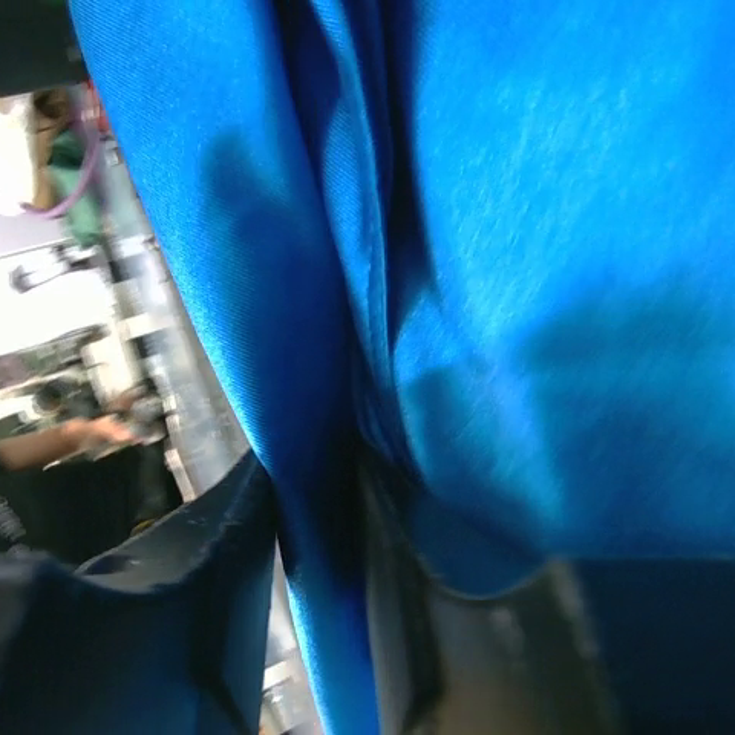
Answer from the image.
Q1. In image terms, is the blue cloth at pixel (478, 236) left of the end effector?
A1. no

